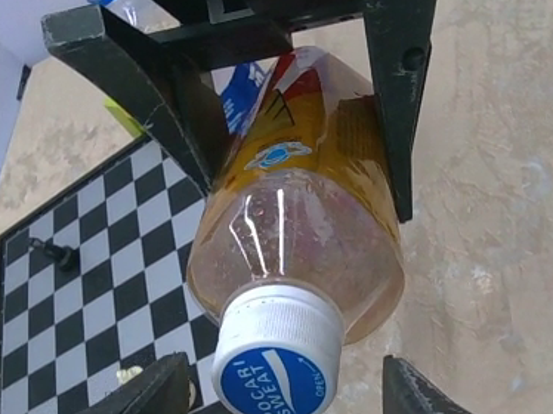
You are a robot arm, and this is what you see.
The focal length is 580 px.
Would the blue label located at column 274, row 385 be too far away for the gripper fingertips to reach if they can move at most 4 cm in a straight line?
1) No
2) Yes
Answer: 1
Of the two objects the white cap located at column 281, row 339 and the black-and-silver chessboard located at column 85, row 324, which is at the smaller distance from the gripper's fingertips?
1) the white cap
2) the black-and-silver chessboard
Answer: 1
